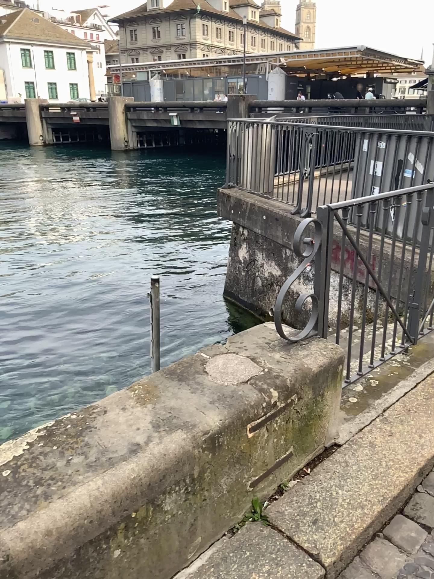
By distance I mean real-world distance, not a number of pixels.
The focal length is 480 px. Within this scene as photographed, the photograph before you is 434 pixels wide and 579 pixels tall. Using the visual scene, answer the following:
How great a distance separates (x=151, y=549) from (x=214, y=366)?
67cm

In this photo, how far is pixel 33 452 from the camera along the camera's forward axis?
1.42m

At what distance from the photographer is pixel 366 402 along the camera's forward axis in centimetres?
247

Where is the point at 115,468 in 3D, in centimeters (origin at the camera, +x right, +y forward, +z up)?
(-28, 136, -52)

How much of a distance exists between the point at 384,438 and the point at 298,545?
0.74 metres

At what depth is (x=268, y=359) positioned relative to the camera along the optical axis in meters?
1.97

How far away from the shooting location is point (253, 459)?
177 cm

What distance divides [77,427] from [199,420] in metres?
0.39

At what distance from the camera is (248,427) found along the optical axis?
1.70 meters

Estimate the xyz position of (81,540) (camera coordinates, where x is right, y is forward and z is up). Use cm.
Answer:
(-35, 125, -67)

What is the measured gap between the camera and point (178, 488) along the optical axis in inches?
59.1

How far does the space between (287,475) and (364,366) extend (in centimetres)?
105

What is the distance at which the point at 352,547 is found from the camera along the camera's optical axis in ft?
5.68

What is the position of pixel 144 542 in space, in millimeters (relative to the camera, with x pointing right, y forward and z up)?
(-213, 1441, -776)

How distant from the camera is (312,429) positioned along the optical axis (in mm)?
2064

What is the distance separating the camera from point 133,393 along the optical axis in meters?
1.71

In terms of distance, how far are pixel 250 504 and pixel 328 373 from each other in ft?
1.99
